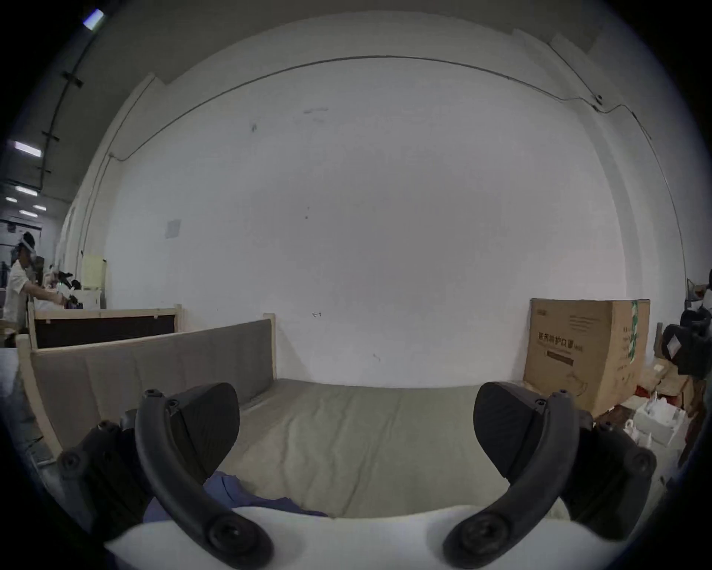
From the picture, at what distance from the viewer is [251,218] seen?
3.961ft

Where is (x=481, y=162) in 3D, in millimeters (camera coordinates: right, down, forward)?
(790, -780, 1031)

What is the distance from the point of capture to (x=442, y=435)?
23.21 inches

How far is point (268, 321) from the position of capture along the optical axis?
3.572ft

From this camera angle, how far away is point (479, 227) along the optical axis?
3.391 ft

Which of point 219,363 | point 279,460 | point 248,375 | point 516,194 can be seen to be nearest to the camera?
point 279,460

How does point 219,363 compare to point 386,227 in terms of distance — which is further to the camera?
point 386,227

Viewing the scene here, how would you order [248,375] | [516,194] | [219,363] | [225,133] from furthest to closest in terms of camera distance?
[225,133]
[516,194]
[248,375]
[219,363]

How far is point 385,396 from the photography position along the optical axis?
0.945 meters

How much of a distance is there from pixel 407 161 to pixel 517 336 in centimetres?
122.2

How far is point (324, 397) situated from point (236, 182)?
4.921ft

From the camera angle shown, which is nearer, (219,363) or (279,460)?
(279,460)

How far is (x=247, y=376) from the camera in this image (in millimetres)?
827

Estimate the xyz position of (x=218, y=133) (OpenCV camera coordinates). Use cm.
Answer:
(-123.8, -136.9, 130.1)

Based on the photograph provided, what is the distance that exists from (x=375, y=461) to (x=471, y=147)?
1.675 metres

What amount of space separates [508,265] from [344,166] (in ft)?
3.729

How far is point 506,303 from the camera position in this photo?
3.285 feet

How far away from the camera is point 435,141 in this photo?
42.45 inches

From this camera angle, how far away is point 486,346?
1006 millimetres

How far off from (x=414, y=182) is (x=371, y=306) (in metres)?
0.745

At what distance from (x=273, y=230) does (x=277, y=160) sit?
1.693ft

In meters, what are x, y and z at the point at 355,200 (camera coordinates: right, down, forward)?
(-0.007, -0.482, 1.135)

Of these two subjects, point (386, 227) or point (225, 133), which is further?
point (225, 133)
